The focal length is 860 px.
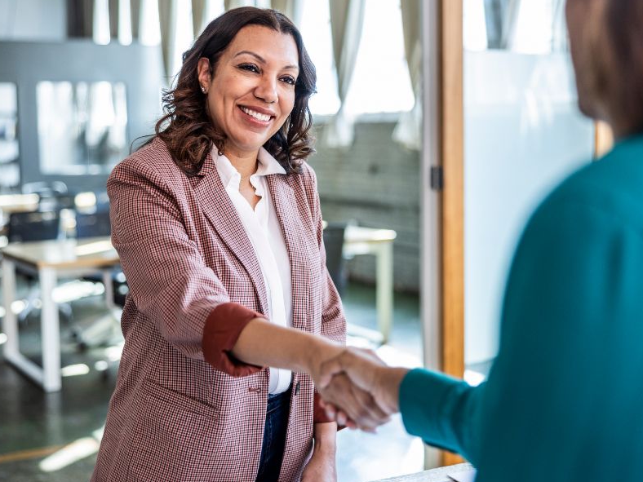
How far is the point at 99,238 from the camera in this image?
638 centimetres

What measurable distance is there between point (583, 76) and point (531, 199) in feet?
10.8

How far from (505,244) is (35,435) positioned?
266 cm

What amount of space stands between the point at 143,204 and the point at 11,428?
3.62m

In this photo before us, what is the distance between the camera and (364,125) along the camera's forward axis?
26.7 feet

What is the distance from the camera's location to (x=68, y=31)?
13.5 m

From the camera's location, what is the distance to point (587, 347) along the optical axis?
25.2 inches

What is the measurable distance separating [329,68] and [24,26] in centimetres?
712

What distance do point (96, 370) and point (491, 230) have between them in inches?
125

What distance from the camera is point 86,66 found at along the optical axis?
1105 cm

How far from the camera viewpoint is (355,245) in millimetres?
6553

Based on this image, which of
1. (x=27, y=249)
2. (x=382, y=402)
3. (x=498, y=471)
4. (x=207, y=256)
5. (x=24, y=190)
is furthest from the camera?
(x=24, y=190)

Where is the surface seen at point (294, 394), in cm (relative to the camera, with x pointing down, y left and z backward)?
(30, 5, -170)

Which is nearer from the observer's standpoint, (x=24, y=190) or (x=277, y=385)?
(x=277, y=385)

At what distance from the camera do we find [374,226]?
322 inches

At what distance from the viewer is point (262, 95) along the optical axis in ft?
5.47

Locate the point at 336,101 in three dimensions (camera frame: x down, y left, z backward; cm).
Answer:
(-130, -14, -807)

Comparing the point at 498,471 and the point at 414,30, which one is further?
the point at 414,30

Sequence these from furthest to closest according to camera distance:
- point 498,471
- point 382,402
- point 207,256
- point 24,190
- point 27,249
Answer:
point 24,190, point 27,249, point 207,256, point 382,402, point 498,471

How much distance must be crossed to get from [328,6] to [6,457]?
5.19m

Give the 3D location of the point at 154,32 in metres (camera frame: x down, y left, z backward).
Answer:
(-2.91, 2.32, -11.96)

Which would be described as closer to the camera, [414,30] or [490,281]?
[490,281]

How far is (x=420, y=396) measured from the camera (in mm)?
945
